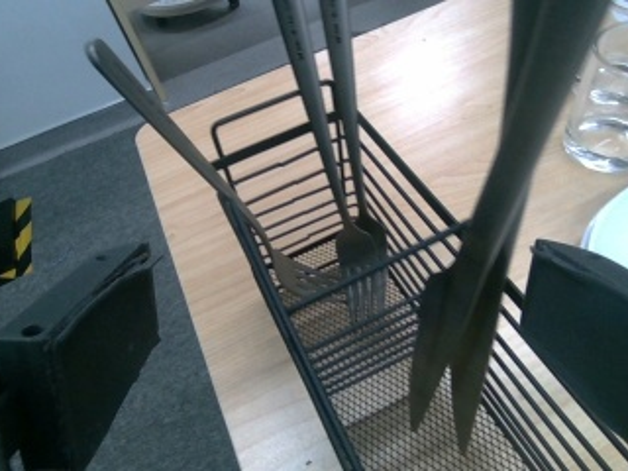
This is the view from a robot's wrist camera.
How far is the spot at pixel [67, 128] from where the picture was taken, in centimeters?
Around 141.5 cm.
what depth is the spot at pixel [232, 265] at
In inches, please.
Around 13.0 in.
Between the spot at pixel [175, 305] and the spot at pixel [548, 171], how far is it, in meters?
Around 0.881 m.
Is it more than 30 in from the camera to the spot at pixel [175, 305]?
Yes.
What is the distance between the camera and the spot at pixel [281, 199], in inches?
Around 14.4 in.
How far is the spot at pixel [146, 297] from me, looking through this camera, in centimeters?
Around 8.5 cm.
